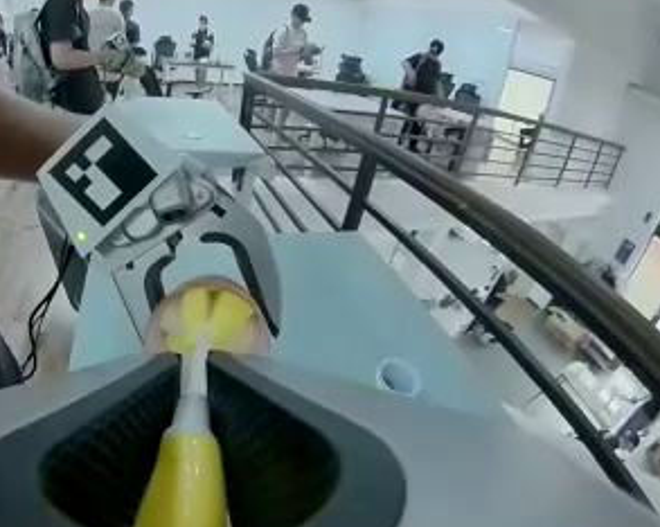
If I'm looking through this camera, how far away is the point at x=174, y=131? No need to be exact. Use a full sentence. The camera sees the point at x=174, y=131 at a depth of 5 ft.
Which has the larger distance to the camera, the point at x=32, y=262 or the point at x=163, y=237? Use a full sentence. Of the point at x=32, y=262 and the point at x=163, y=237, the one with the larger depth is the point at x=32, y=262.
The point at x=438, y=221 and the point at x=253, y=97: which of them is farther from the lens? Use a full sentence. Between the point at x=438, y=221 and the point at x=253, y=97, the greater distance from the camera belongs to the point at x=438, y=221.
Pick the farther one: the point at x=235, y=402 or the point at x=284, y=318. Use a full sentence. Comparing the point at x=284, y=318 and the point at x=235, y=402, the more distant object is the point at x=284, y=318.
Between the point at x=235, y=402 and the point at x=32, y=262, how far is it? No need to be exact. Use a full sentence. The point at x=235, y=402 lies at a distance from the point at x=32, y=262 of about 7 ft.
